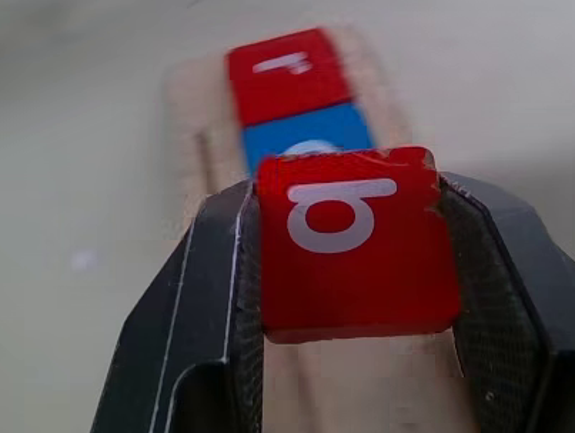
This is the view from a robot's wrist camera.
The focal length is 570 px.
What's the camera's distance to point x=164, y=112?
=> 16.2 cm
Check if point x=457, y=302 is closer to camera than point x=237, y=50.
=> Yes
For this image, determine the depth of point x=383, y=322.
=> 8.5 cm
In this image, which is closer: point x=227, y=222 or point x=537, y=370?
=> Point x=537, y=370
